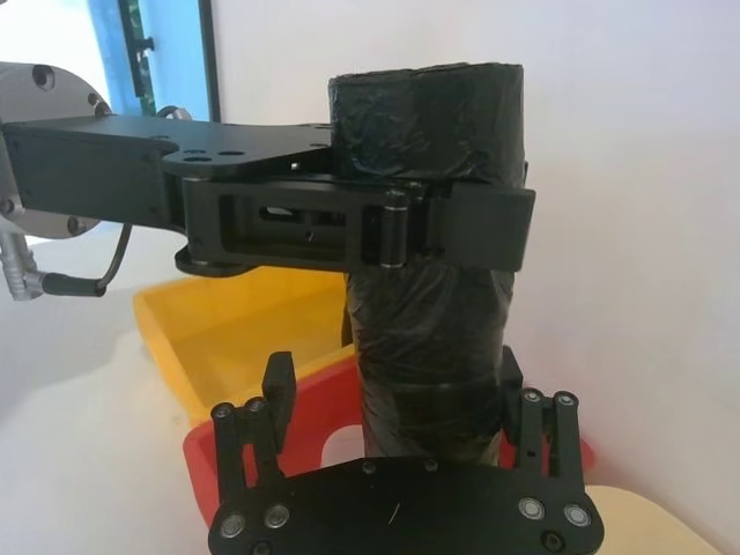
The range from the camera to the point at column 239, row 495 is 10.9 centimetres.
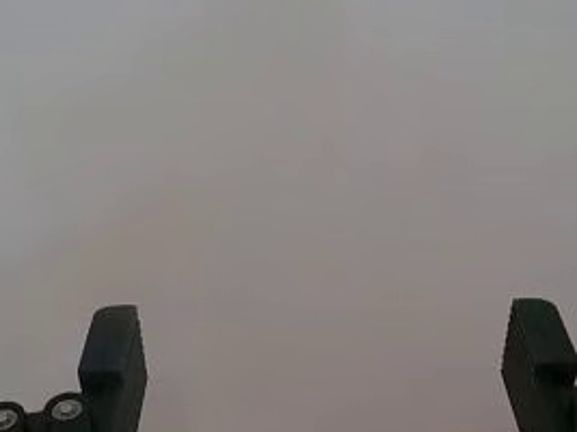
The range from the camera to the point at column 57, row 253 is 26.2 centimetres.
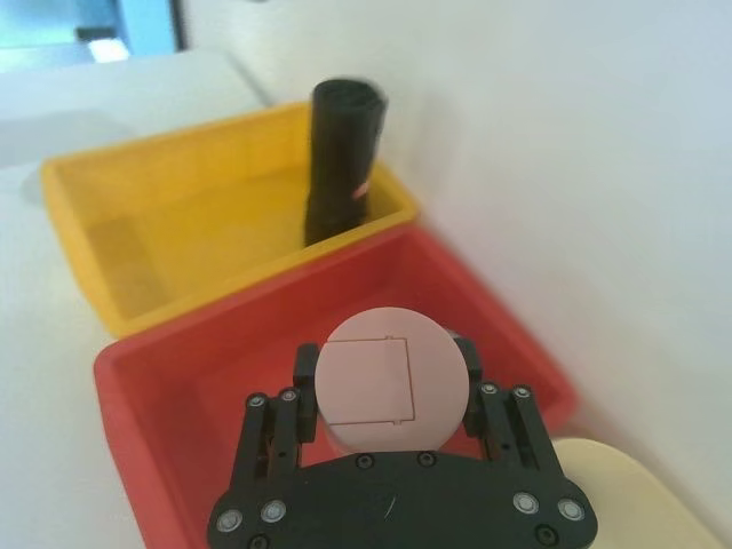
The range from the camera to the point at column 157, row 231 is 39.3 centimetres.
